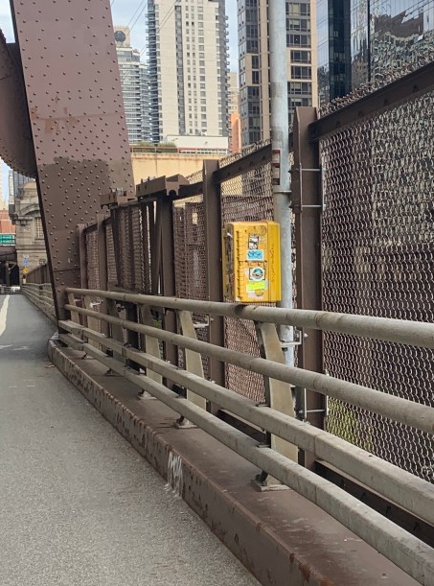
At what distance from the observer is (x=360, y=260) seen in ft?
15.4

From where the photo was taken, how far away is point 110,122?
14.3 metres

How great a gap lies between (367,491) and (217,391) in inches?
45.2

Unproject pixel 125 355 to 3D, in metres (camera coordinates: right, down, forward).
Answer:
(-0.90, 0.61, 8.40)

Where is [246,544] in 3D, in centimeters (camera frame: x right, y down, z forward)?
(15, 125, 422)

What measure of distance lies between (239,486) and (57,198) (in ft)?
33.2

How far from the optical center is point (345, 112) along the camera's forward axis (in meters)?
4.56

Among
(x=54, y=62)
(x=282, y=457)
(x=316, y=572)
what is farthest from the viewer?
(x=54, y=62)

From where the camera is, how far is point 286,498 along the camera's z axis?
4497mm

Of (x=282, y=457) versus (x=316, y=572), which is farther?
(x=282, y=457)

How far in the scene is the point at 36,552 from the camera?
473 cm

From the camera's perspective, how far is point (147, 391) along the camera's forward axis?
7748mm

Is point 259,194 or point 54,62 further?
point 54,62

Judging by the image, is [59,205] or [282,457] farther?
[59,205]

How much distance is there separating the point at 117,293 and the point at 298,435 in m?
5.33

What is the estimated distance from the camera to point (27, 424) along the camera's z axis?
28.7ft

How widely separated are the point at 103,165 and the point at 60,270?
6.36ft

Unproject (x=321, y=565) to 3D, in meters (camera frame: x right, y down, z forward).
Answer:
(0.43, 1.13, 3.49)

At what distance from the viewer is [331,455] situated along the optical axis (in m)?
3.42

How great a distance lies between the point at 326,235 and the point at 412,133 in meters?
1.12

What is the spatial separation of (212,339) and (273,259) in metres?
1.69

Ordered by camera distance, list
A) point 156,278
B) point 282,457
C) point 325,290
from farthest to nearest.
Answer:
point 156,278 > point 325,290 > point 282,457

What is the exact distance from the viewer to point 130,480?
6201 millimetres
